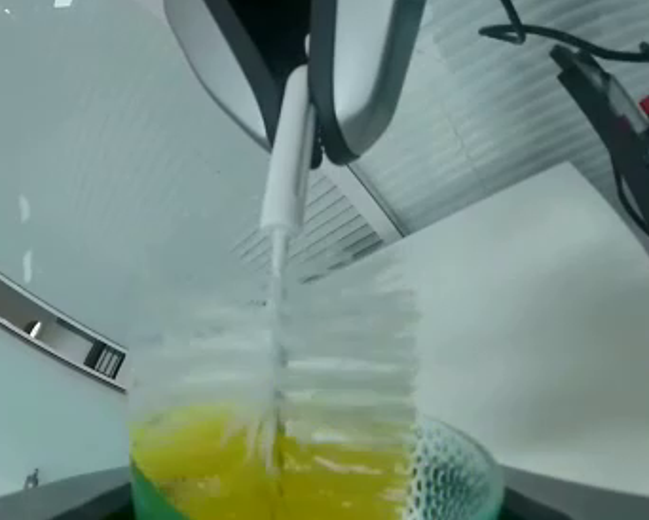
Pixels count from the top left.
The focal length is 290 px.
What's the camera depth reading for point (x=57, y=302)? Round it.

81 centimeters

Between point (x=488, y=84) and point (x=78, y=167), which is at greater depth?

Point (x=78, y=167)

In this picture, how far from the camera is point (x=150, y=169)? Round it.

47 centimeters

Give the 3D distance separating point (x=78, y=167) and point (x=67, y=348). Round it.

646 centimeters

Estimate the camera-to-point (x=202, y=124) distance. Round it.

42 centimeters

